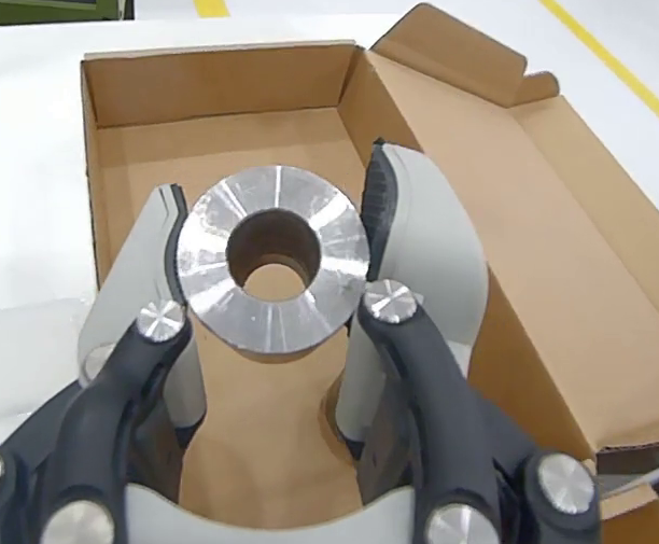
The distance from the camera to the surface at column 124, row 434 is 0.08 m.
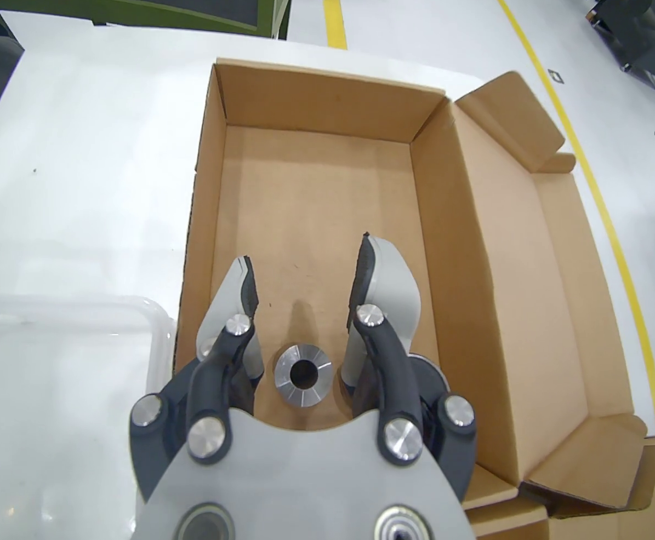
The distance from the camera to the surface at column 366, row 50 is 1.23 m.
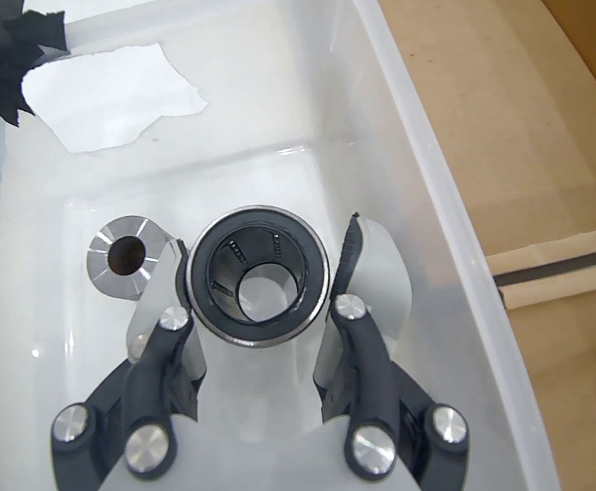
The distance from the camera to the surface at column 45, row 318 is 0.17 m.
